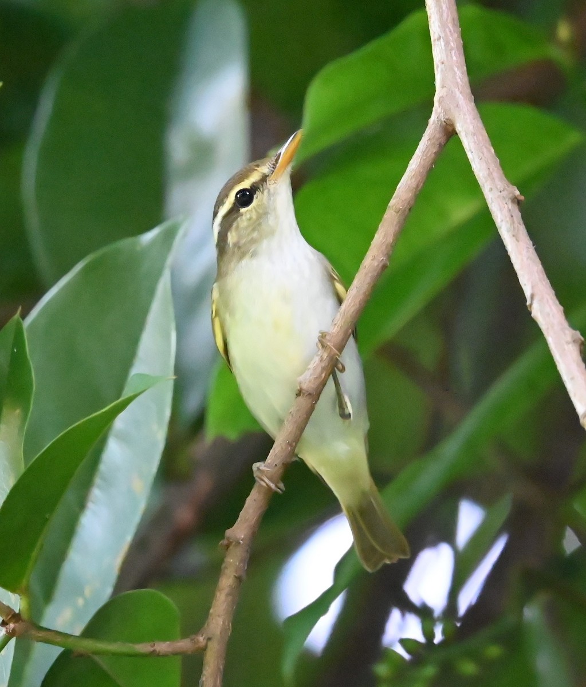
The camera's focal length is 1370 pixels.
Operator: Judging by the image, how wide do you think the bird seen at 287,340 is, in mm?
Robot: 28
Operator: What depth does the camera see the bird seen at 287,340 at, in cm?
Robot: 29.6
